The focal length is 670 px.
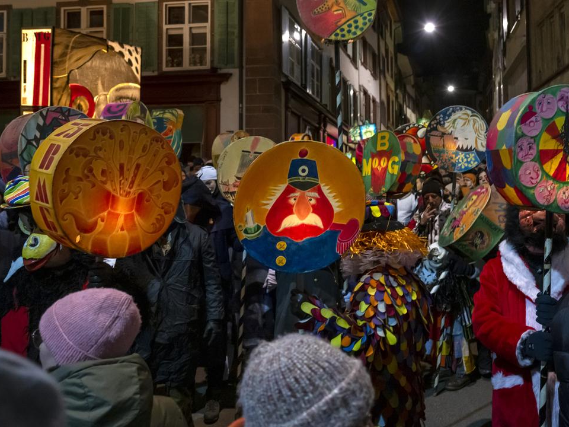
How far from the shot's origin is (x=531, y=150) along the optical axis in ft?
11.2

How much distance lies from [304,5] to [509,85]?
2578 centimetres

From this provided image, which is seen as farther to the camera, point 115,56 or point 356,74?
point 356,74

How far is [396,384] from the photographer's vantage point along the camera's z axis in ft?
11.2

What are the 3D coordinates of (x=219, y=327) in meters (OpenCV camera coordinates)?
(-0.48, 0.84, 4.95)

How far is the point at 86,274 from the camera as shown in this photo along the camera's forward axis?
3797mm

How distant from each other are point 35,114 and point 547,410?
3494 millimetres

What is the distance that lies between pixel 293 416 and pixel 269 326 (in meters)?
4.26

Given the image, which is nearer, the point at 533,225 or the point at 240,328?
the point at 533,225

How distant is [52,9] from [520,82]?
55.8ft

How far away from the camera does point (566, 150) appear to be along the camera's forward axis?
11.5ft

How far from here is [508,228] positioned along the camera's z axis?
4.00m

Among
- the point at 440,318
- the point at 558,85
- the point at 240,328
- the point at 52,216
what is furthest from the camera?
the point at 440,318

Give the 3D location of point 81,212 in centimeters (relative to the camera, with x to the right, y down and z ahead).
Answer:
(-91, 0, 303)

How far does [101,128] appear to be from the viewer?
10.2ft

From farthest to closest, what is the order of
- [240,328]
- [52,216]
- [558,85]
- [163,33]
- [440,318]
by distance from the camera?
[163,33] → [440,318] → [240,328] → [558,85] → [52,216]

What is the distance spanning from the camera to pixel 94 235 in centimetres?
308

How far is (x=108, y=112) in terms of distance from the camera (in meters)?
5.48

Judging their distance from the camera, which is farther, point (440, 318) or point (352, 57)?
point (352, 57)

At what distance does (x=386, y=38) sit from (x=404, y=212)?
3237cm

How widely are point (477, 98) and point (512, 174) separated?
58.6 metres

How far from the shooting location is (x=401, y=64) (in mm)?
49826

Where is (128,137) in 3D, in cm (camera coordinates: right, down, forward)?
(-75, -37, 326)
